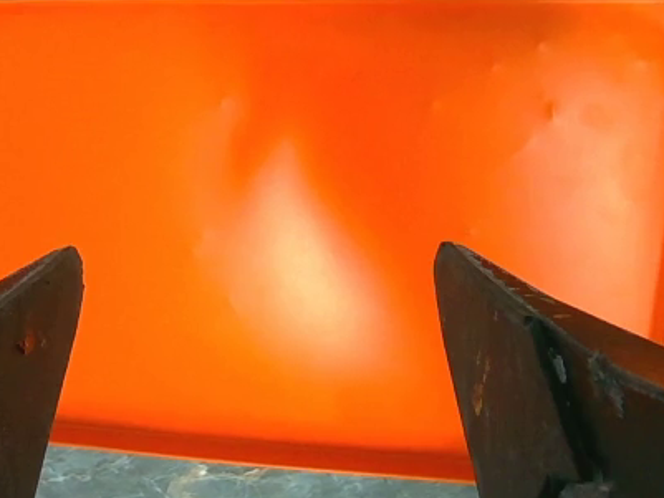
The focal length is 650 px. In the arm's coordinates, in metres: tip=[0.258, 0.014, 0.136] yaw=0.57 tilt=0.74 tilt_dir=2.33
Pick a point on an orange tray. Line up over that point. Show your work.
Orange tray: at (305, 110)
Going straight down, the gripper lands at: (311, 174)
Offset right in the image ≈ -0.003 m
Offset up in the image ≈ 0.027 m
Image right, in the arm's axes = (cos(yaw), sin(yaw)) = (cos(0.57), sin(0.57)) = (0.842, 0.540)
Image up, in the arm's axes = (-sin(yaw), cos(yaw)) = (-0.540, 0.842)
Move = offset right * image right + offset up * image up = -0.003 * (0.842, 0.540) + 0.027 * (-0.540, 0.842) = (-0.017, 0.021) m
New position = tip + move = (0.258, 0.014) + (-0.017, 0.021) = (0.241, 0.035) m
Length of the move = sqrt((-0.017)^2 + 0.021^2) = 0.027 m
Lined up before moving (within 0.02 m)? 0.027 >= 0.02, so no
